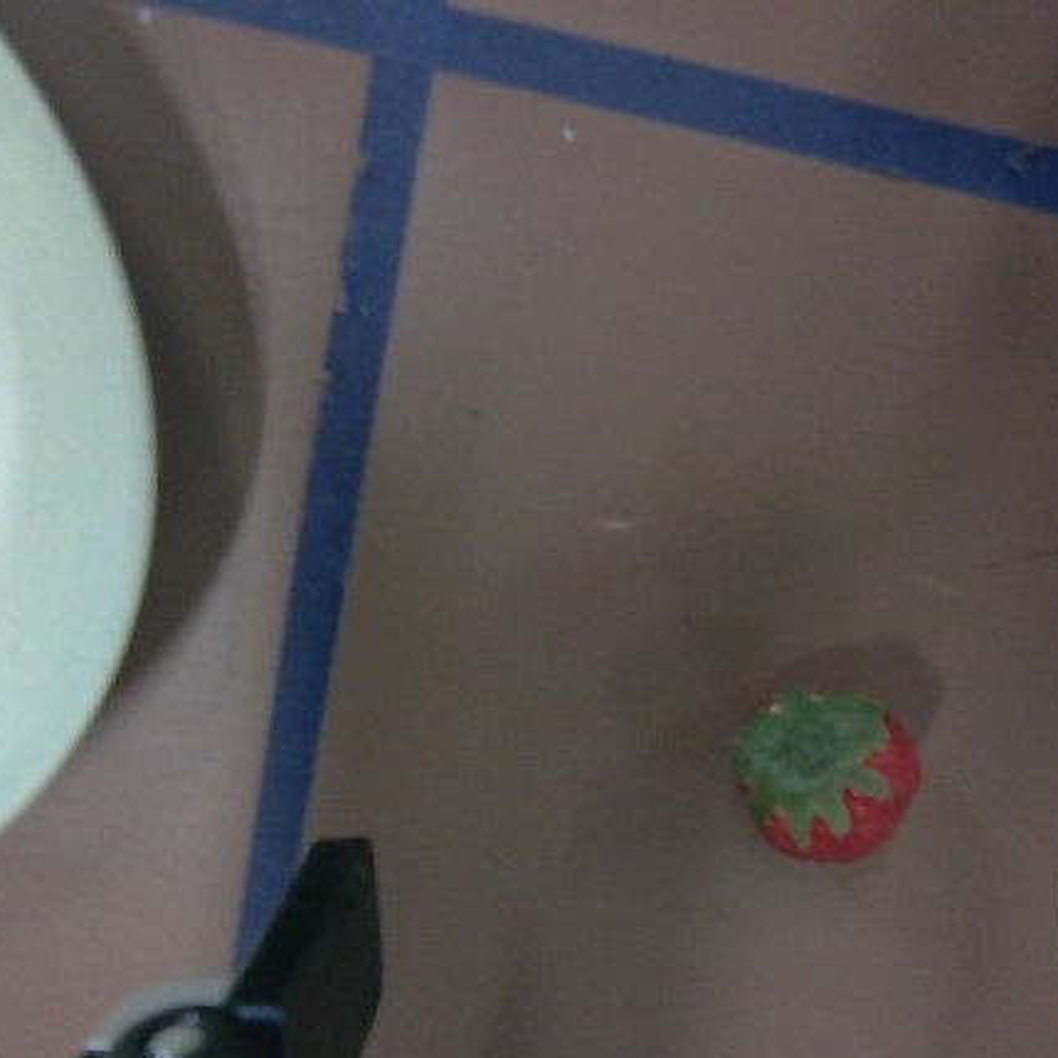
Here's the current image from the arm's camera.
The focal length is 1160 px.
The breadth of the strawberry at (827, 763) is about 1.3 inches.
